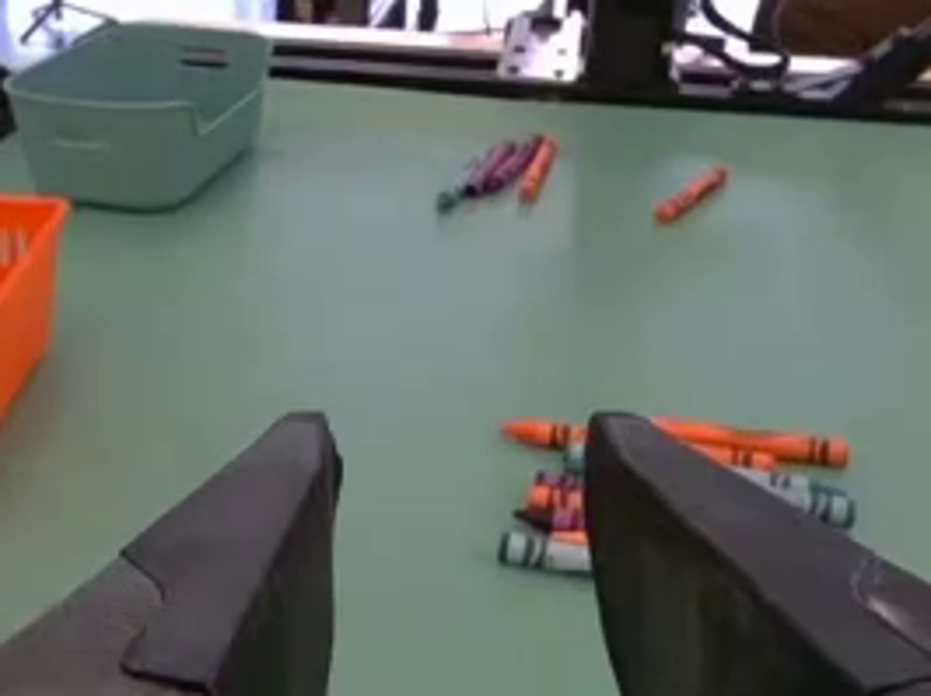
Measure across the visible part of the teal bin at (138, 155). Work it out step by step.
True span ≈ 13.7 cm
Opposite edges: (15, 117), (260, 117)
Span in pixels = 260 − 15 = 245 px
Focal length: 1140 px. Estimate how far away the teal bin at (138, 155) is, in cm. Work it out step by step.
Distance from the camera = focal length × true span ÷ span in pixels = 1140 × 13.7 ÷ 245 = 63.7 cm
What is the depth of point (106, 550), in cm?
35.2
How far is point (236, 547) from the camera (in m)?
0.077
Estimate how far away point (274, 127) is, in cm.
71.6
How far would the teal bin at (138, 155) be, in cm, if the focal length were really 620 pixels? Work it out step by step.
Distance from the camera = focal length × true span ÷ span in pixels = 620 × 13.7 ÷ 245 = 34.7 cm
